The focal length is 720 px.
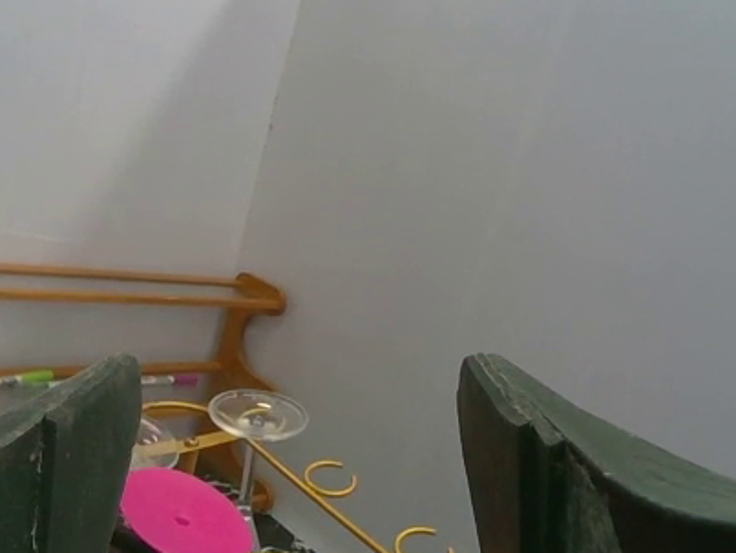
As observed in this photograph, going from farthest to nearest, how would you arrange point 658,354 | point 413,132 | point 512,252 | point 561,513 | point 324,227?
point 324,227, point 413,132, point 512,252, point 658,354, point 561,513

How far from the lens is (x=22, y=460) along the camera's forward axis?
90 mm

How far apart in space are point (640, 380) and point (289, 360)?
1.568ft

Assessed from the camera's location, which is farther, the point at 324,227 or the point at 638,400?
the point at 324,227

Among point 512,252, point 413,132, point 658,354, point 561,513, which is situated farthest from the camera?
point 413,132

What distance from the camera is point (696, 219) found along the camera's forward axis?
70.6 centimetres

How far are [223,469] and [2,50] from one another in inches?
24.66

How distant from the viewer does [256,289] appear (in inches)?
40.73

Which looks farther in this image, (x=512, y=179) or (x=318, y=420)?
(x=318, y=420)

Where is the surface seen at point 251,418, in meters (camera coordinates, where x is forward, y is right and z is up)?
(0.495, -0.082, -0.099)

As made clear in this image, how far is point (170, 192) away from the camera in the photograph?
0.947m

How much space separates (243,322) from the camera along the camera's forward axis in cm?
105.7

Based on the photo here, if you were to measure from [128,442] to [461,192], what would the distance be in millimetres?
747

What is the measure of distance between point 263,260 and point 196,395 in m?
0.218

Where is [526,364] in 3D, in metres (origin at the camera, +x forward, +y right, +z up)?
(0.810, 0.177, -0.098)

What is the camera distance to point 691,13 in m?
0.710

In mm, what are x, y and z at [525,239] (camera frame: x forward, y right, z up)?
(812, 175, 41)

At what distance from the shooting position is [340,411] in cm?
96.3

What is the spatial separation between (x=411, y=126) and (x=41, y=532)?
83.7 cm

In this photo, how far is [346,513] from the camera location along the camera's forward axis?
3.125 feet

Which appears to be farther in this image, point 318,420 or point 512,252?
point 318,420

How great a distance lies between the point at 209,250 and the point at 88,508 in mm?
932

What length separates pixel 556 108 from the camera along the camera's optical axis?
791 mm
